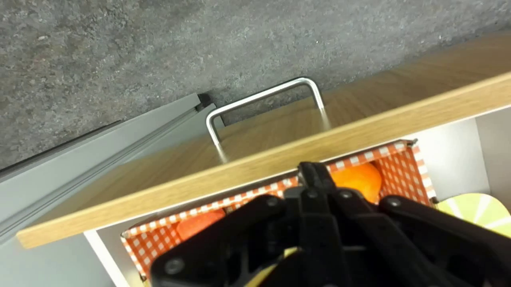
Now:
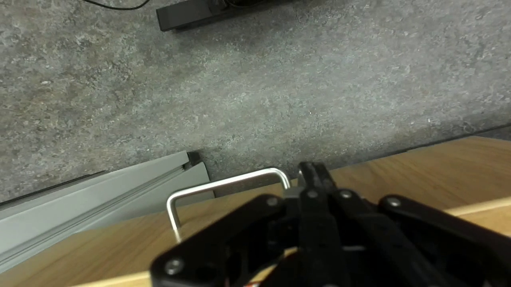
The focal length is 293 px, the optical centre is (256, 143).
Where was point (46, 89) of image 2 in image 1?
[45, 45]
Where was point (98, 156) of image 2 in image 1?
[110, 108]
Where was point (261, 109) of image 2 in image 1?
[266, 43]
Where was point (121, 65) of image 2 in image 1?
[116, 11]
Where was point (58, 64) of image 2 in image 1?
[52, 17]
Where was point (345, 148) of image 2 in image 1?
[354, 75]
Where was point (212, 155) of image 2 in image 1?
[222, 95]
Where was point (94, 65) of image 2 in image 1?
[88, 14]
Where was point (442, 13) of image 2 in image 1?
out of view
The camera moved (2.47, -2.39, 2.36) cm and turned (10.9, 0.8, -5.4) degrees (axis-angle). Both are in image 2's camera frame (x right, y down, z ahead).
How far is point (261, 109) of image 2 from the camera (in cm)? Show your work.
Match in image 1: (266, 43)
Lens distortion: small
Without the rotation = (266, 43) rotated by (-10.9, -0.8, 5.4) degrees = (268, 103)
Shift in x = 268 - 261 = 7 px, too small to triangulate
Depth ≈ 101.9 cm
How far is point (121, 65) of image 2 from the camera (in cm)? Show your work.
Match in image 1: (116, 11)
Lens distortion: small
Without the rotation = (116, 11) rotated by (-10.9, -0.8, 5.4) degrees = (130, 61)
Shift in x = 130 - 121 = 9 px, too small to triangulate
Depth ≈ 109.1 cm
